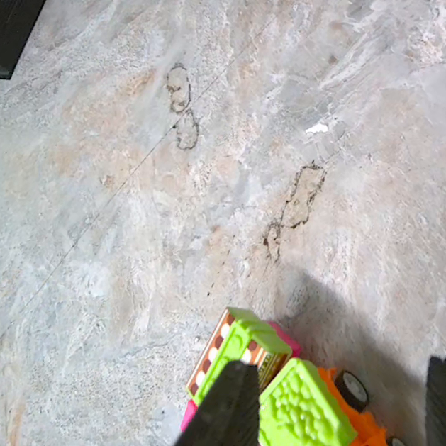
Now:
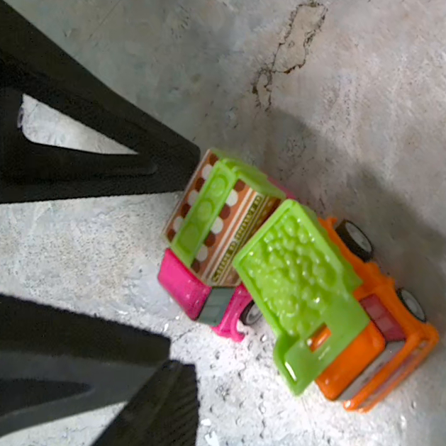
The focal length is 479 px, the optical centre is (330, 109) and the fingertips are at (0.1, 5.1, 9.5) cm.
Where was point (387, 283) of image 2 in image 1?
[379, 433]
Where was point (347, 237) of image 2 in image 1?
[344, 389]
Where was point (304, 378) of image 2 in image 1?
out of view
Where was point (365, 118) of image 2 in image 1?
[359, 273]
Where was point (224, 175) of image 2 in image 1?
[239, 335]
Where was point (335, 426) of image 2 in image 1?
out of view
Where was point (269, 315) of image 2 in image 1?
out of view
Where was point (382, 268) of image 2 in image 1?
[376, 417]
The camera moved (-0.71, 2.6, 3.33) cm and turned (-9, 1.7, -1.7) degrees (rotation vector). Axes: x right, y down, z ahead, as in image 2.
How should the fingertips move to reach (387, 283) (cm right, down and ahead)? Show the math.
Same point in image 1: (379, 433)
Lens distortion: small, but non-square pixels can throw off triangulation
Depth by eye ≈ 13.0 cm
Right of the camera ≈ 1.6 cm
Down from the camera ≈ 4.4 cm
From the fingertips = (right, down, depth) - fingertips = (1.6, 4.4, 13.0) - (0.1, 5.1, 9.5) = (1.5, -0.7, 3.5) cm
Between the fingers? no
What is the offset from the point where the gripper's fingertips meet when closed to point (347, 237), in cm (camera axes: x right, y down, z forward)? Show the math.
Same point in image 1: (344, 389)
Lens distortion: small, but non-square pixels can throw off triangulation
Depth by eye ≈ 13.6 cm
Right of the camera ≈ 0.5 cm
Down from the camera ≈ 3.4 cm
From the fingertips = (right, down, depth) - fingertips = (0.5, 3.4, 13.6) - (0.1, 5.1, 9.5) = (0.4, -1.7, 4.1) cm
Between the fingers? no
